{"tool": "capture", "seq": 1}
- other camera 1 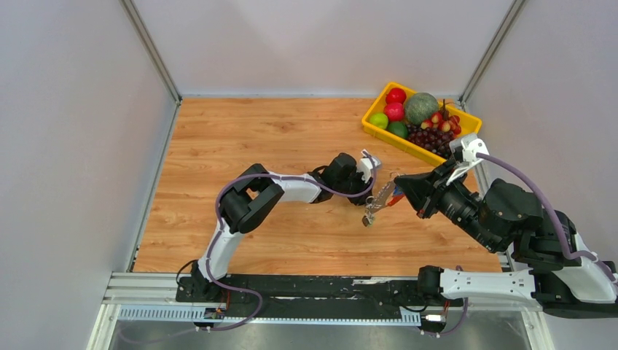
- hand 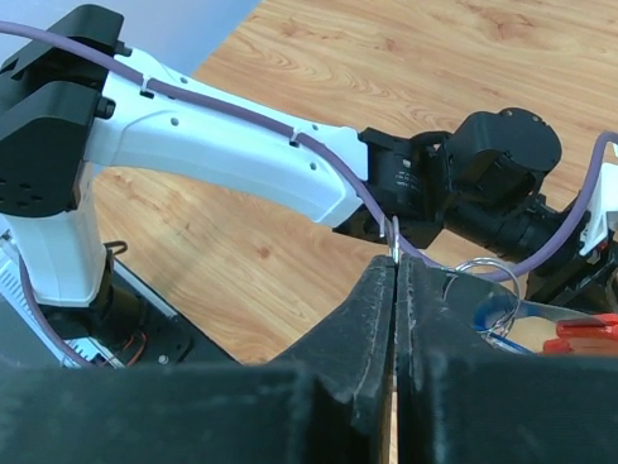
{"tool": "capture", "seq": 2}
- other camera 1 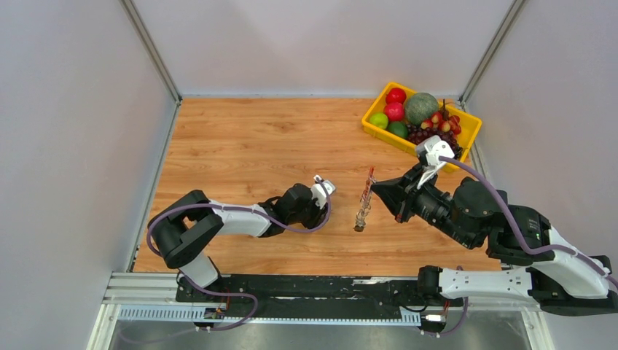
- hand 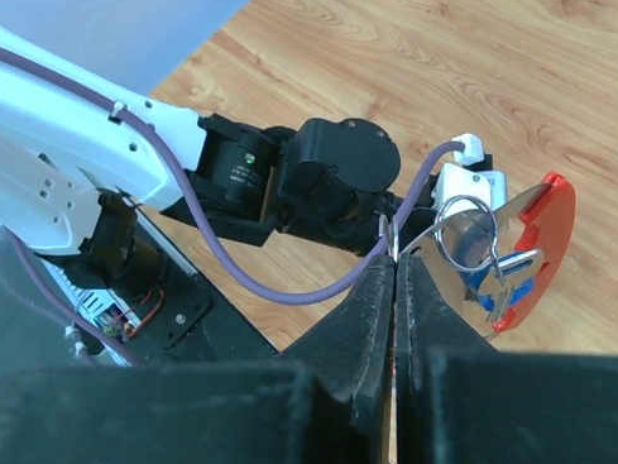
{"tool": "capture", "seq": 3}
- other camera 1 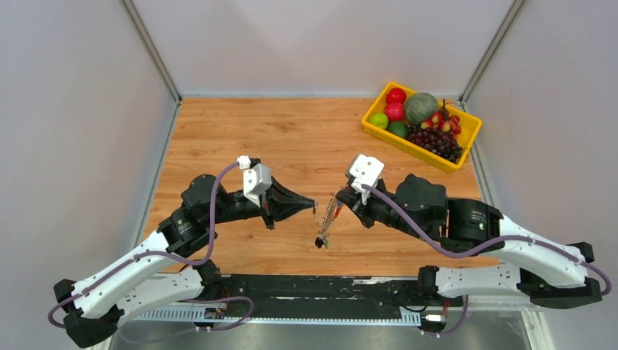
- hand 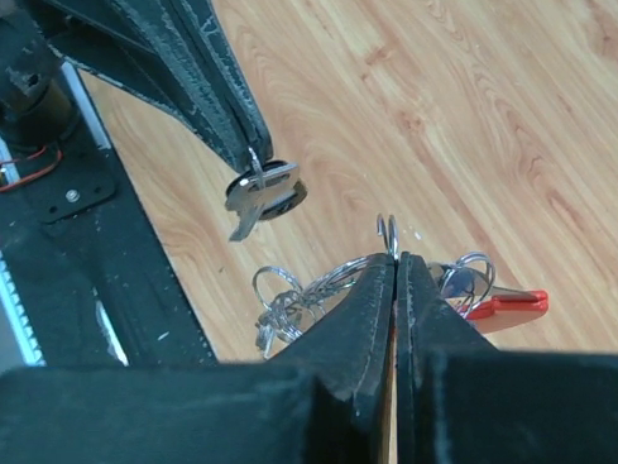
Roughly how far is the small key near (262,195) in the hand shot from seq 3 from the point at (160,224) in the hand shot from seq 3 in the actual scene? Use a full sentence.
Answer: The estimated distance from the point at (160,224) in the hand shot from seq 3 to the small key near (262,195) in the hand shot from seq 3 is 37.8 cm.
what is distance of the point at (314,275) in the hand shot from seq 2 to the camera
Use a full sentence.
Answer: Relative to the camera, the point at (314,275) in the hand shot from seq 2 sits at a depth of 60.2 cm.
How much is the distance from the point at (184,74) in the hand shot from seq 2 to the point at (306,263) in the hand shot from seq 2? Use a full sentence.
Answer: The estimated distance from the point at (306,263) in the hand shot from seq 2 to the point at (184,74) in the hand shot from seq 2 is 38.7 cm.
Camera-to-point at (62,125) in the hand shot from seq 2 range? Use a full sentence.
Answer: The scene depth at the point at (62,125) in the hand shot from seq 2 is 34.6 cm.
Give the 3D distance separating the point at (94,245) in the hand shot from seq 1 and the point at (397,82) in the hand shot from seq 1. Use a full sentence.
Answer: The Euclidean distance from the point at (94,245) in the hand shot from seq 1 to the point at (397,82) in the hand shot from seq 1 measures 43.1 cm.
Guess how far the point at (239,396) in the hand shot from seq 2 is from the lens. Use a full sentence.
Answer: The z-distance from the camera to the point at (239,396) in the hand shot from seq 2 is 3.5 cm.
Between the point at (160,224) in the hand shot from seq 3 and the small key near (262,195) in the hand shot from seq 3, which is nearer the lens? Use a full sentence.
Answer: Of the two, the small key near (262,195) in the hand shot from seq 3 and the point at (160,224) in the hand shot from seq 3, the one nearest the camera is the small key near (262,195) in the hand shot from seq 3.
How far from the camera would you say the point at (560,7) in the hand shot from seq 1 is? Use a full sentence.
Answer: The camera is separated from the point at (560,7) in the hand shot from seq 1 by 67.5 cm.
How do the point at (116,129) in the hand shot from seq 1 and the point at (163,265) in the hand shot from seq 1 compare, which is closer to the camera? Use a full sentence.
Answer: In the comparison between the point at (116,129) in the hand shot from seq 1 and the point at (163,265) in the hand shot from seq 1, the closer to the camera is the point at (116,129) in the hand shot from seq 1.
